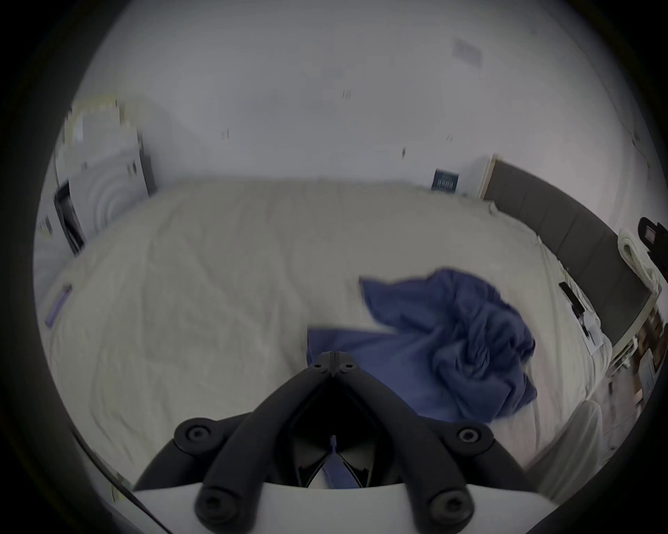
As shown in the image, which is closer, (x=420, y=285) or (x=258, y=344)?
(x=258, y=344)

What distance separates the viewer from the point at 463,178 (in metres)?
1.016

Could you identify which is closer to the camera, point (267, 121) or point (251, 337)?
point (251, 337)

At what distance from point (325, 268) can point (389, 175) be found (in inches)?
36.16

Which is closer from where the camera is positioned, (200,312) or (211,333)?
(211,333)

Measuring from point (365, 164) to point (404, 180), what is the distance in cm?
25.2

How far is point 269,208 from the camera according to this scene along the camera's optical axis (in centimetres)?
51.8

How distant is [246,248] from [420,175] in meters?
1.073

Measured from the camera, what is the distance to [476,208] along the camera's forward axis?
72.9 centimetres

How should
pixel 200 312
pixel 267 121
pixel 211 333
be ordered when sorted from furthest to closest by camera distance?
pixel 267 121 > pixel 200 312 > pixel 211 333

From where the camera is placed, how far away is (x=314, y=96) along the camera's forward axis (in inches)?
28.46

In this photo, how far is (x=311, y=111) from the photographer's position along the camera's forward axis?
2.541ft

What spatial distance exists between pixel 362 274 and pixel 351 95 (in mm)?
945

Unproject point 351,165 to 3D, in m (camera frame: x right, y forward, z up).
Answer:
(0.093, 0.980, 0.556)

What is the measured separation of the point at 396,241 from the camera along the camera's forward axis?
44.3 cm

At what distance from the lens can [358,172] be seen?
100.8 centimetres

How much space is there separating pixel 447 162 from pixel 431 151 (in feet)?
0.445

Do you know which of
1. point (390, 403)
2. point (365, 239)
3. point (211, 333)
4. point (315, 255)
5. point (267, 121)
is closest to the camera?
point (390, 403)

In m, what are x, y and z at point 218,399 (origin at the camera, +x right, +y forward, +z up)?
(-0.134, 0.169, -0.153)

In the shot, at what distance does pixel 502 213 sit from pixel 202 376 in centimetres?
122.1

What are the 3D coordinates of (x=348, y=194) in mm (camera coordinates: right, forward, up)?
(49, 644, 249)

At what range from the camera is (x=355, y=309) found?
0.961 feet

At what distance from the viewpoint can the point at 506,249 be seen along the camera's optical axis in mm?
482
